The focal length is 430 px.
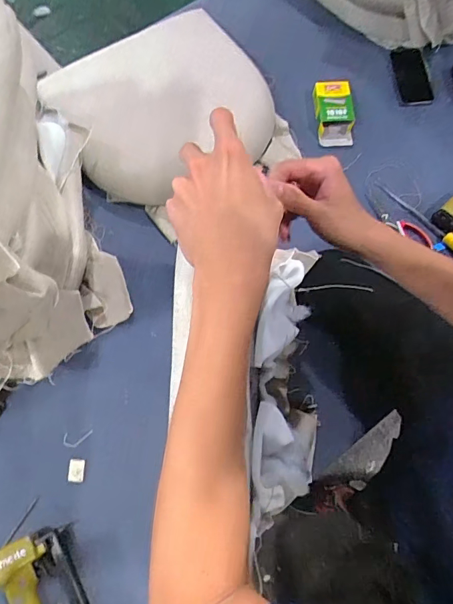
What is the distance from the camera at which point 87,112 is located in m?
0.89

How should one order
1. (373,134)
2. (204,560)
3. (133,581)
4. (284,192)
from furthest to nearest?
1. (373,134)
2. (133,581)
3. (284,192)
4. (204,560)

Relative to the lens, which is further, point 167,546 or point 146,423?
point 146,423

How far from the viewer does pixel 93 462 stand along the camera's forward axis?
0.77m

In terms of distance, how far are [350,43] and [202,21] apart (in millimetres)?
343

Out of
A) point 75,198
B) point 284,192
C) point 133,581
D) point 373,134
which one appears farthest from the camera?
point 373,134

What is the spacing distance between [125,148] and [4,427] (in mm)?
563

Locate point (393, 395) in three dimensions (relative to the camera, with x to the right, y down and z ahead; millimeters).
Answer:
(295, 165, 768)

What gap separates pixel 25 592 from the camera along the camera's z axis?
26.12 inches

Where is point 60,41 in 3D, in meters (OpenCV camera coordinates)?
(-0.866, -1.361, 2.263)

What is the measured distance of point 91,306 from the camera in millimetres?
826

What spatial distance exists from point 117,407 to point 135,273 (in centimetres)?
26.1

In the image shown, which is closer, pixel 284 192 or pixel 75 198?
pixel 284 192

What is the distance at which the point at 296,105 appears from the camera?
1.00 m

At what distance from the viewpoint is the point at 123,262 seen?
34.40 inches

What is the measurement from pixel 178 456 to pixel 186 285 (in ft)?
0.44

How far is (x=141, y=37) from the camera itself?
36.51 inches

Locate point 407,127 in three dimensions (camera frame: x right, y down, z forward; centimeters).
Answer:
(39.0, -37.5, 93.2)

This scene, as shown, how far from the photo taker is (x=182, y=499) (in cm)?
28.2

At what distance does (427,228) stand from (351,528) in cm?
92.6

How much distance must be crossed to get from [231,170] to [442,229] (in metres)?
0.68

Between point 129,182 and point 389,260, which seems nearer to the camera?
point 389,260

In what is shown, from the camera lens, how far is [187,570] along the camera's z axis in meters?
0.27
